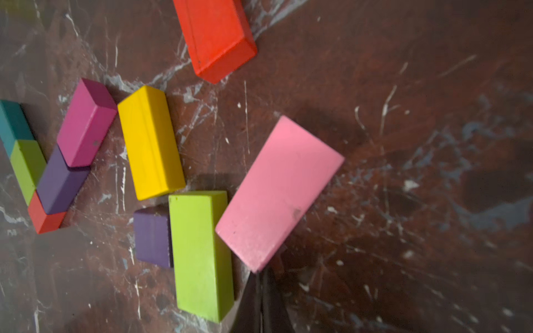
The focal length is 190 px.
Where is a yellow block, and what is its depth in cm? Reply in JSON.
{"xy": [143, 110], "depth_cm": 11.0}
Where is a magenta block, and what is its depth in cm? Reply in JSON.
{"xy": [93, 110], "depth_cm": 13.1}
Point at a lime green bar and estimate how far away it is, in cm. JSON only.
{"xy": [202, 254], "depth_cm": 9.6}
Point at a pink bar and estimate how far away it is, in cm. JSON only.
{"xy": [293, 169], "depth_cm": 7.3}
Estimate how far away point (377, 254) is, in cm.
7.7
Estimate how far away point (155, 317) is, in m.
0.137
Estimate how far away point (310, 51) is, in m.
0.083
